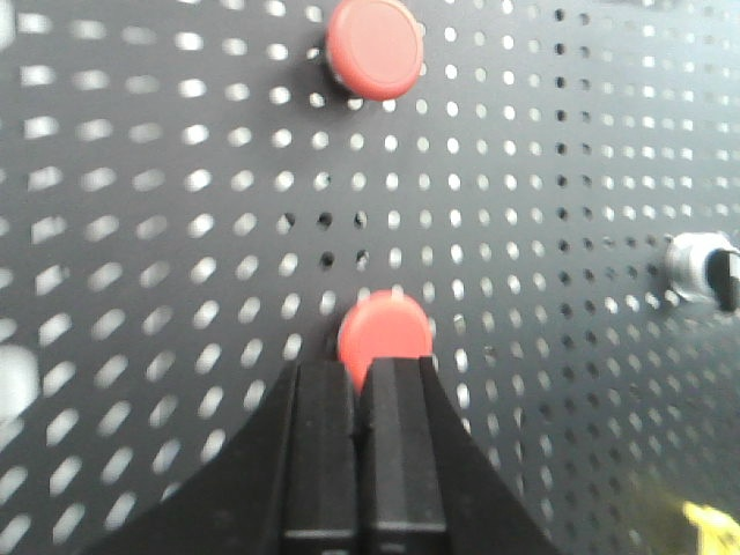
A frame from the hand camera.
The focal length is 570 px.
1. What distance is the red button near (x=384, y=330) from the camera at? Use millimetres.
Around 214 mm
2. Tell me how far it is between the spot at pixel (x=607, y=498) and the red button near (x=384, y=330). Use millimetres.
Around 185 mm
3. How far is the spot at pixel (x=413, y=459) from where the picture was taken? Use millimetres.
Around 79 mm
4. Which one is closer to the lens, the spot at pixel (x=106, y=160) or the toggle switch near (x=708, y=269), in this image?
The spot at pixel (x=106, y=160)
5. Please report the distance between the lens and the spot at pixel (x=651, y=160). Use millimetres.
Around 311 mm
6. Work out how far the spot at pixel (x=413, y=459) is from the toggle switch near (x=708, y=269). Use millimetres.
Around 291 mm
7. Can you measure the spot at pixel (x=208, y=90) to the spot at pixel (x=205, y=430)? Use millimetres.
Around 120 mm
